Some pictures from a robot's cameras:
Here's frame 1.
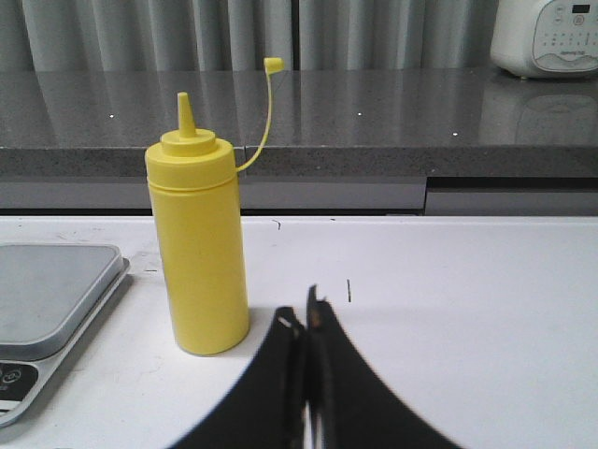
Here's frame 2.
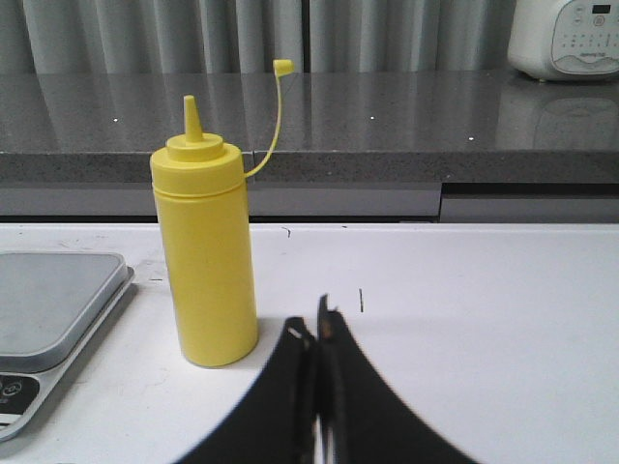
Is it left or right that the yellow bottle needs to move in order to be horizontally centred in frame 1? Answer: right
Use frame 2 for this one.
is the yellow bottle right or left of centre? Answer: left
